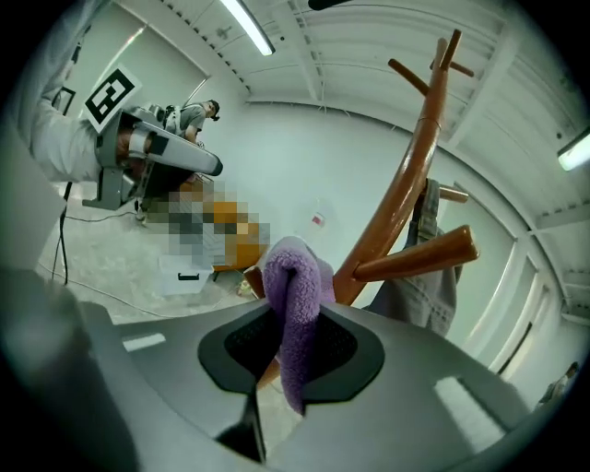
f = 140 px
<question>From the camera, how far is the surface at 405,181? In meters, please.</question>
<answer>Approximately 0.118 m.</answer>
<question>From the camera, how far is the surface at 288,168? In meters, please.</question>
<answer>Approximately 1.767 m.</answer>
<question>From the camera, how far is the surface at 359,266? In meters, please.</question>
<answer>Approximately 0.123 m.</answer>
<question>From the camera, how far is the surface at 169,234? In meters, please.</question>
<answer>Approximately 1.099 m.</answer>
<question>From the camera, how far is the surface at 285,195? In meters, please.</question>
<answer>Approximately 1.726 m.</answer>
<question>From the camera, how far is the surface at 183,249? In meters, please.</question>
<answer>Approximately 1.164 m.</answer>
